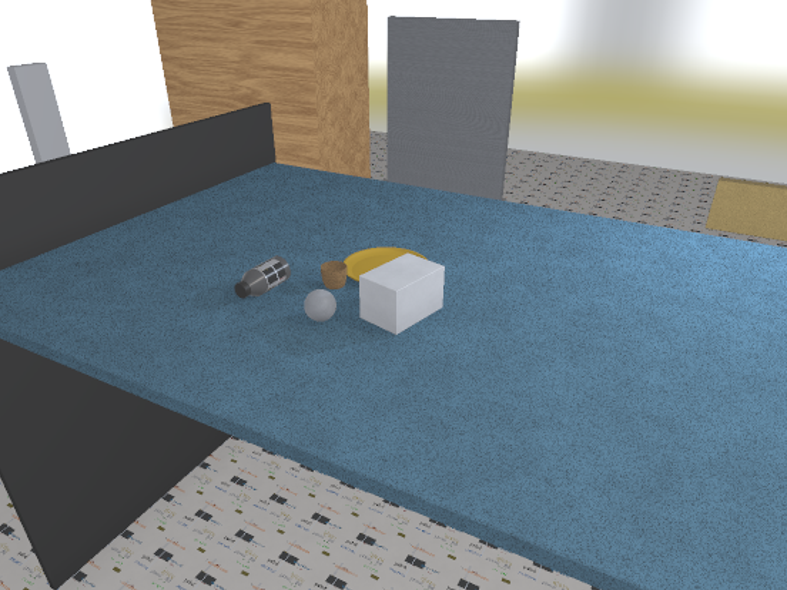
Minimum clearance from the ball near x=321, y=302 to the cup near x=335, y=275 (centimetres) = 8.1
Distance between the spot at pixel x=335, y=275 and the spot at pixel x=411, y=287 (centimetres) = 20.0
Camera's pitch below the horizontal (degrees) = 28
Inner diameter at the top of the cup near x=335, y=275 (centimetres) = 4.9
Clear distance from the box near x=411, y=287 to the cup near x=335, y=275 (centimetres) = 10.3
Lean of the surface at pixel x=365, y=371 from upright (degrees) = 90
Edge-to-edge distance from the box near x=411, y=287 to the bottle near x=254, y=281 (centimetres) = 19.4
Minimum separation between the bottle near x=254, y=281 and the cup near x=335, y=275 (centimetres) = 6.1
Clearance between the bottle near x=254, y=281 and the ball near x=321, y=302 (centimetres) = 10.8
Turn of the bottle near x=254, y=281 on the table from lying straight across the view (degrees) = 59
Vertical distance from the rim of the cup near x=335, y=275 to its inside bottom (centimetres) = 3.4
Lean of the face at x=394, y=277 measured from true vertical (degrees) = 90
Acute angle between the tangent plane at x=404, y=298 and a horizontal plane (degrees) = 90
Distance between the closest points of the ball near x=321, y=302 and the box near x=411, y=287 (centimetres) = 4.2
